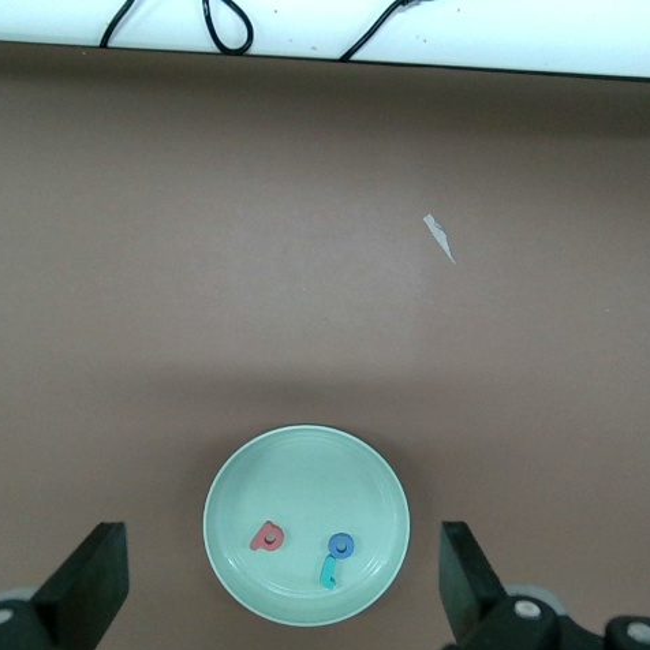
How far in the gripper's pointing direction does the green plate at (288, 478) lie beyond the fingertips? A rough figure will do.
35cm more.
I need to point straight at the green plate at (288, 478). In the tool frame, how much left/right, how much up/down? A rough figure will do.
It's 2cm to the left and 11cm down.
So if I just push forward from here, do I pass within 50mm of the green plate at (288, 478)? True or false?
False
